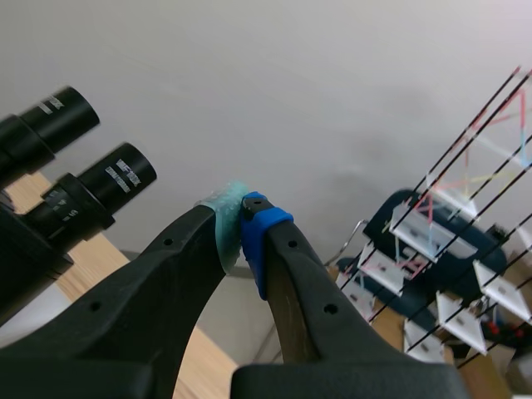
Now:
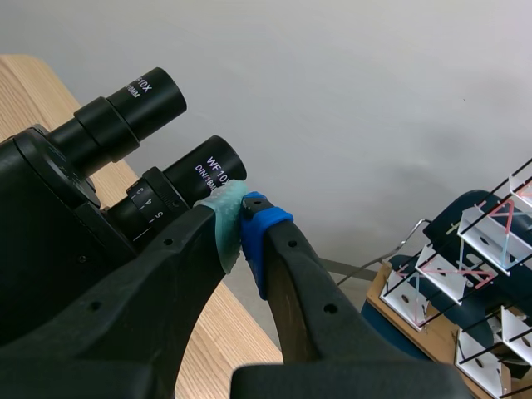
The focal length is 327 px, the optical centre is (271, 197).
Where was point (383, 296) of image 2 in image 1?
hidden
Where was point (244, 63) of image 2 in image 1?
[177, 85]
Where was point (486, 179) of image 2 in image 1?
[409, 179]
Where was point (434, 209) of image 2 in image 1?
[369, 211]
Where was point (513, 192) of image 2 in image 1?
[429, 186]
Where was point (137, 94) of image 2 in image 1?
[50, 111]
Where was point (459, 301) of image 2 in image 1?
[399, 292]
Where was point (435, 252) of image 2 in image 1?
[374, 249]
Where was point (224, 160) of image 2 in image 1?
[133, 163]
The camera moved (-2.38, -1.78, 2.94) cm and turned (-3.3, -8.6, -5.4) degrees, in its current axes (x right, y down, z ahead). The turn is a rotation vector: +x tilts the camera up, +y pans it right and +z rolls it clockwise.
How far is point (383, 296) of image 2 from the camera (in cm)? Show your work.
Match in image 1: hidden, so can't triangulate
Depth ≈ 114.1 cm
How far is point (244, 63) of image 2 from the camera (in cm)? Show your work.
Match in image 1: (177, 85)
Lens distortion: small
Without the rotation = (177, 85) rotated by (3.3, 8.6, 5.4) degrees = (238, 61)
Parallax in x = 238 − 244 = -6 px, too small to triangulate
Depth ≈ 104.6 cm
